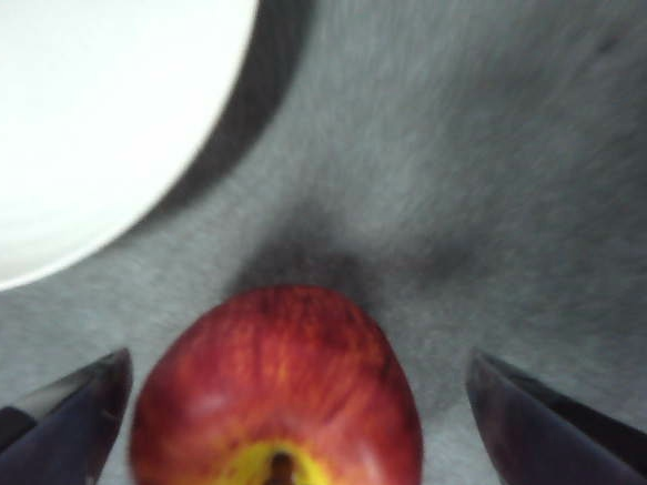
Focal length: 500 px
Input: To reach the plate at [78, 105], how far do I go left or right, up or down, forward or back?
A) right by 7 centimeters, down by 6 centimeters and forward by 6 centimeters
B) left by 7 centimeters, down by 6 centimeters and forward by 6 centimeters
C) right by 7 centimeters, up by 6 centimeters and forward by 6 centimeters
D) left by 7 centimeters, up by 6 centimeters and forward by 6 centimeters
Output: D)
Input: How far am I from the apple at [281, 396], measured at the fingertips?
Output: 3 centimeters
